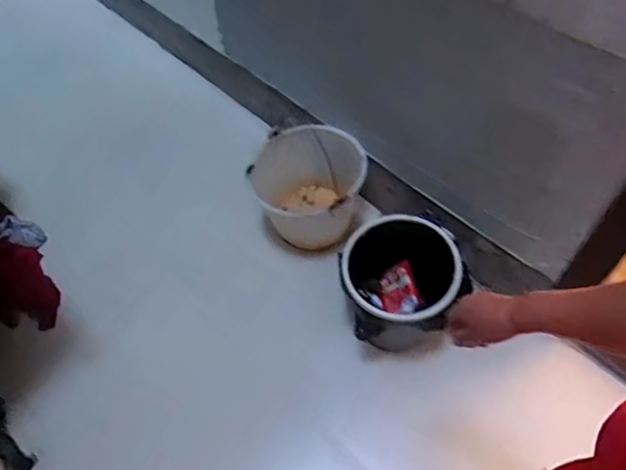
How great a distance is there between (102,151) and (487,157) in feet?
3.80

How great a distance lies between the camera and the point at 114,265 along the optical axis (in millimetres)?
1474

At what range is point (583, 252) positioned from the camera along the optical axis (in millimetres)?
1048

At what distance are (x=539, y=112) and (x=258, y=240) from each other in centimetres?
83.3

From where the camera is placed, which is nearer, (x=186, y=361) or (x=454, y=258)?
(x=454, y=258)

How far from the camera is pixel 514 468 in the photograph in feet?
4.27

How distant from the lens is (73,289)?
1.48 meters

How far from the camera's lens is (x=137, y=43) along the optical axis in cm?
210.7

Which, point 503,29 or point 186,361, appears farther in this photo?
point 186,361

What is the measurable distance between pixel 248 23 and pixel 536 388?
1.26 meters

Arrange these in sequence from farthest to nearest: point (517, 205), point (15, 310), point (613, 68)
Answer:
point (15, 310) > point (517, 205) > point (613, 68)

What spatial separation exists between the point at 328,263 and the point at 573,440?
0.76m

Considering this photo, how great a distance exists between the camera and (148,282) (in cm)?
146.3

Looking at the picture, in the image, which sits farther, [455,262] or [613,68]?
[455,262]

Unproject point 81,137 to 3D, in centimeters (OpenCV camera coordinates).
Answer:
(-74.7, -31.5, 166.4)

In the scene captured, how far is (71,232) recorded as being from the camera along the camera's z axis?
157.9 cm

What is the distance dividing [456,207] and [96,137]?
1123 millimetres

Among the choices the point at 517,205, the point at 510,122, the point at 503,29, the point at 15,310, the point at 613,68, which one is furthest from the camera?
the point at 15,310

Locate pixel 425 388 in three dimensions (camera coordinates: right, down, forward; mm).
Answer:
(307, 416, 1405)

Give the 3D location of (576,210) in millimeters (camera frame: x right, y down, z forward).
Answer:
(526, -49, 1032)

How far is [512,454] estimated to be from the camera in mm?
1312

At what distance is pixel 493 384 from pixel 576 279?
1.246ft

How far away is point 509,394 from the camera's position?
1317 millimetres
